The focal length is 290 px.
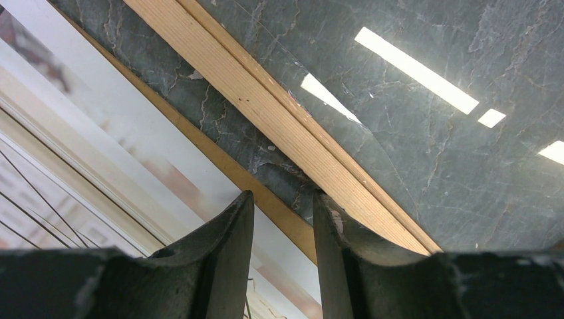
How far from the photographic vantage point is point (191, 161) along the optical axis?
0.147 metres

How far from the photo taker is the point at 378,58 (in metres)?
0.135

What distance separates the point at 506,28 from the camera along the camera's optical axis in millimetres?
131

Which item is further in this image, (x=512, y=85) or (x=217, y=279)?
(x=512, y=85)

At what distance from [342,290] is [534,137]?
0.465 ft

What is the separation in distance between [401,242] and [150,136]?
143mm

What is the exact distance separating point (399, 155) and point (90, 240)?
176 mm

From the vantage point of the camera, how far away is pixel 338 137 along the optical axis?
0.146 meters

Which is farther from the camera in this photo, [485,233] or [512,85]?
[485,233]

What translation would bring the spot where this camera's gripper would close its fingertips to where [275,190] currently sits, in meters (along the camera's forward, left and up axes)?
(0.005, 0.004, 0.002)

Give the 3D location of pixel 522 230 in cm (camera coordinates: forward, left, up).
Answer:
(16.1, -13.4, -4.0)

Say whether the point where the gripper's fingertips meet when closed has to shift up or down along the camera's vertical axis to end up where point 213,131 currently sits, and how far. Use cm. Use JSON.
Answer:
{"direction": "up", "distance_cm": 3.3}

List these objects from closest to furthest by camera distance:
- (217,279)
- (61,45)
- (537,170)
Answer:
(217,279) → (61,45) → (537,170)

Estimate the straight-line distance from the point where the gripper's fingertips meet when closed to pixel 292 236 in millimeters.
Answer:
27

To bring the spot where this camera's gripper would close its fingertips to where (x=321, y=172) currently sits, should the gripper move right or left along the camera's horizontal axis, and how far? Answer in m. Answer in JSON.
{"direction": "right", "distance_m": 0.019}

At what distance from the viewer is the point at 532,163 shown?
0.149 m

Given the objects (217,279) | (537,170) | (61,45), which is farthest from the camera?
(537,170)

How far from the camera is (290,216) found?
157 millimetres

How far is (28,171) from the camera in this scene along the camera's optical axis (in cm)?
14.8

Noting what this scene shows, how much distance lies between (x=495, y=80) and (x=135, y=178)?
7.34 inches

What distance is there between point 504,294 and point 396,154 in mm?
123

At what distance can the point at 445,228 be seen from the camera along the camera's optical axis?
16.1 cm

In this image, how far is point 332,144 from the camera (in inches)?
5.73

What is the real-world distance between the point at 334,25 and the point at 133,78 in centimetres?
9.8

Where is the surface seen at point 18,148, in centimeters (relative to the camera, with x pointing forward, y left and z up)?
(14.4, 13.6, 0.6)

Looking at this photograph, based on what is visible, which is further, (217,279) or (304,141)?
(304,141)

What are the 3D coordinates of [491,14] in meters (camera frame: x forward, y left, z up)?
(0.129, -0.093, 0.066)
